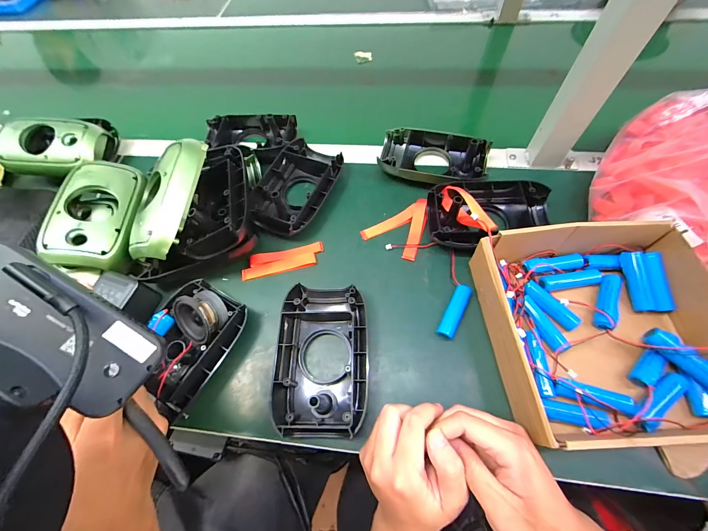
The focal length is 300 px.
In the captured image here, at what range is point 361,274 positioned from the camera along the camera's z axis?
0.390m

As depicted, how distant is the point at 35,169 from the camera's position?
46.9cm

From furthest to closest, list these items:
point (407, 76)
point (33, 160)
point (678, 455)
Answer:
point (407, 76) > point (33, 160) > point (678, 455)

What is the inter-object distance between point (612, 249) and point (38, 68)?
184.6 cm

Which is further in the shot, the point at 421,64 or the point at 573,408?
the point at 421,64

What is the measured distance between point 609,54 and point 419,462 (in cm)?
45.2

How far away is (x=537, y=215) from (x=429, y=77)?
0.626m

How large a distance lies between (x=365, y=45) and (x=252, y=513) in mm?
1063

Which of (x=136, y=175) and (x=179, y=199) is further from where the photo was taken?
(x=136, y=175)

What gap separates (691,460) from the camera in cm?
27.4

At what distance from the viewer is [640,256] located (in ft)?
1.115

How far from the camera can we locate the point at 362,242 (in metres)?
0.417

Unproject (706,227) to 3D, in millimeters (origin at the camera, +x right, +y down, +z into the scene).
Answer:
(364, -39, 309)

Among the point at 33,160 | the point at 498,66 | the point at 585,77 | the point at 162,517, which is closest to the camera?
the point at 585,77

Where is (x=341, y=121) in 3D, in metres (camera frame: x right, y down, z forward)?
(-0.045, -0.504, 1.047)

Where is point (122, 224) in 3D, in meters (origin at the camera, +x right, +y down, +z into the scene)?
(-0.294, -0.052, 0.381)

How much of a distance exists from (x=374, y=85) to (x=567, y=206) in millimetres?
701

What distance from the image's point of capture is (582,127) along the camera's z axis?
0.385 meters

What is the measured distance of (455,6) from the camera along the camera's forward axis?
67.8cm

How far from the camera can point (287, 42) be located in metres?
0.911

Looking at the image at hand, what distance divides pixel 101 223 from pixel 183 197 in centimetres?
12.0

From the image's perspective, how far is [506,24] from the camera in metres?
0.659

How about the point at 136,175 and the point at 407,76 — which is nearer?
the point at 136,175
